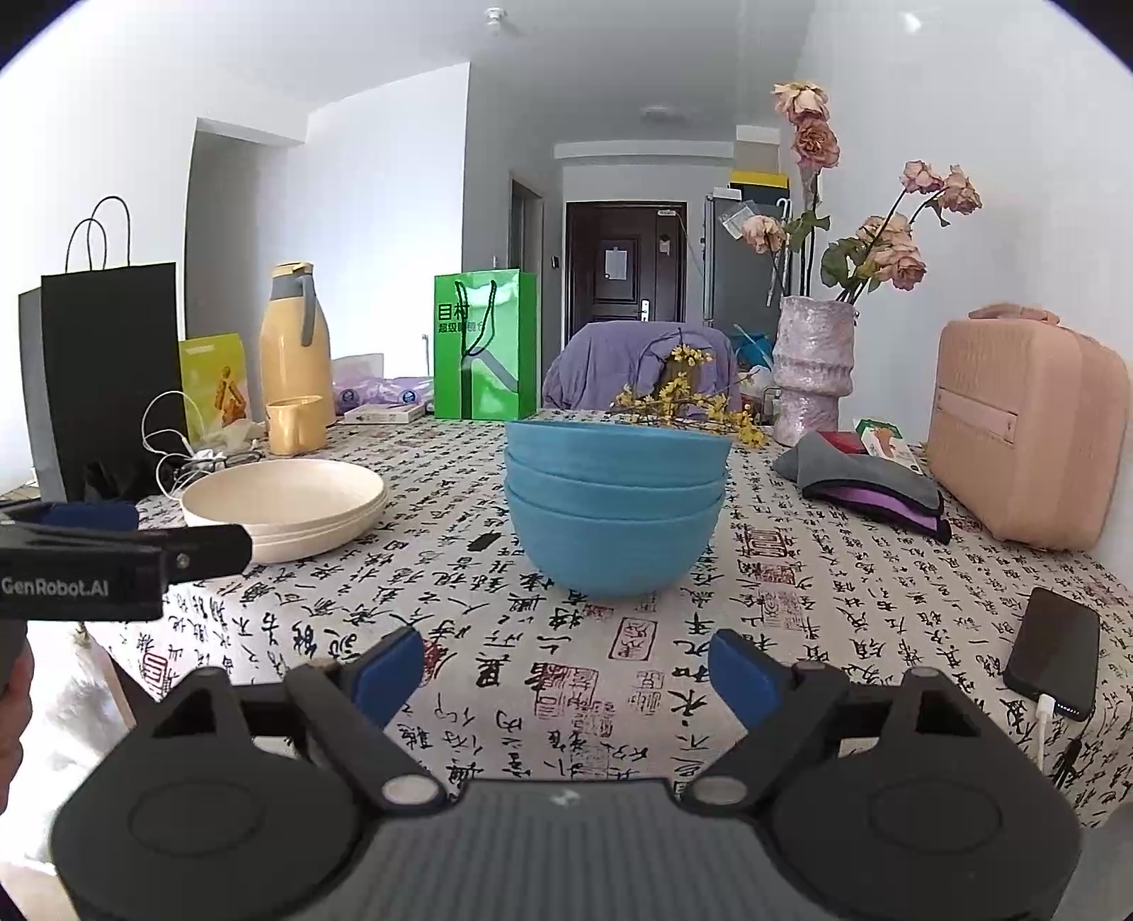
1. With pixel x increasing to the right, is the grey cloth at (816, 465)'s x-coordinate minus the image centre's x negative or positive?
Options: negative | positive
positive
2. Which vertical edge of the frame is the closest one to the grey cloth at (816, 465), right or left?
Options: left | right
right
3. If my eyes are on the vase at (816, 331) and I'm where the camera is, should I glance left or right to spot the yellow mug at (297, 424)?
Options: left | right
left
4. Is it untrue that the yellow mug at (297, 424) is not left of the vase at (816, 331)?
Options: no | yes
yes
